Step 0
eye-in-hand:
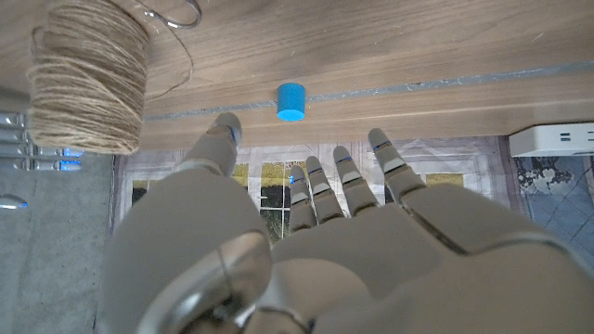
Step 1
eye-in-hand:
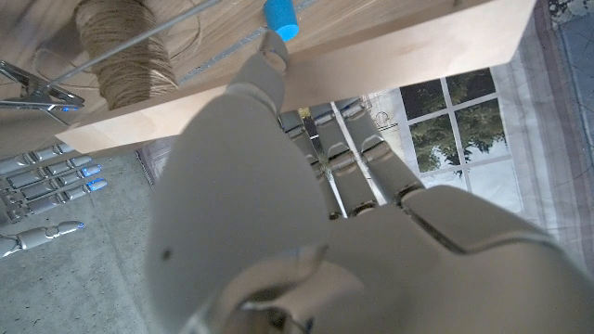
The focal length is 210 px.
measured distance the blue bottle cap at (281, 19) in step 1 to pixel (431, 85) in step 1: 388 mm
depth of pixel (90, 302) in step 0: 802 mm
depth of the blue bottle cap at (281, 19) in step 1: 263 mm
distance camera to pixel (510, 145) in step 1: 431 mm
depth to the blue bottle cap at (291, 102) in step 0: 279 mm
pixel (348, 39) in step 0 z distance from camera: 199 mm
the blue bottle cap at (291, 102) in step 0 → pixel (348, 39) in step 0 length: 102 mm
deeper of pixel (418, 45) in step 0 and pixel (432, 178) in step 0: pixel (432, 178) in step 0
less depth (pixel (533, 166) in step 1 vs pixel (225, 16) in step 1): pixel (225, 16) in step 1
